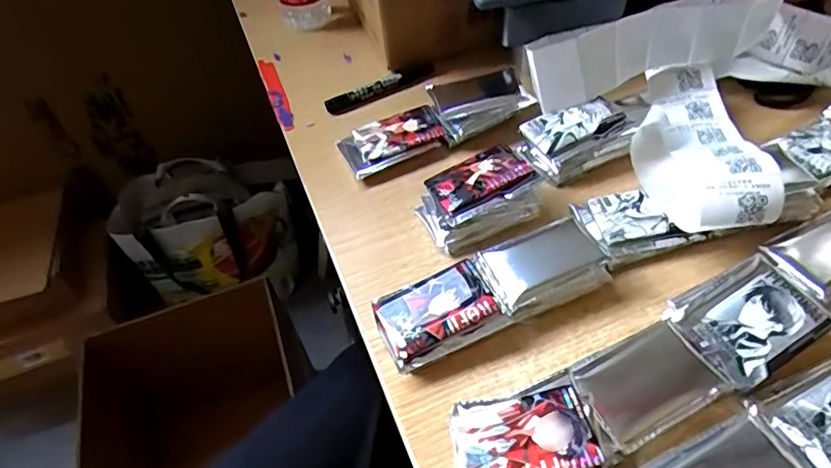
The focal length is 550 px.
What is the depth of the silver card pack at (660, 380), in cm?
37.2
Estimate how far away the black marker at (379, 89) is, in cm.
59.9
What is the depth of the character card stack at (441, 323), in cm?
41.1
